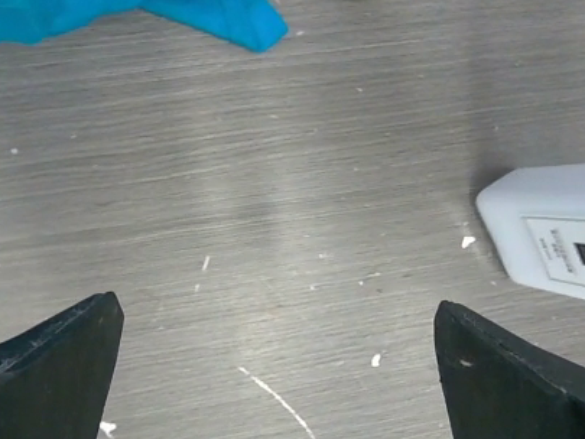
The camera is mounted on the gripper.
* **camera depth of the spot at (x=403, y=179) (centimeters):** 39.4
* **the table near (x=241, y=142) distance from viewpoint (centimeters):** 37.4
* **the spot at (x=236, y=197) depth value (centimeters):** 37.5
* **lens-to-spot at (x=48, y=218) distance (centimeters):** 35.7
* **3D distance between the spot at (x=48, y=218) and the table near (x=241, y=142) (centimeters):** 13.3
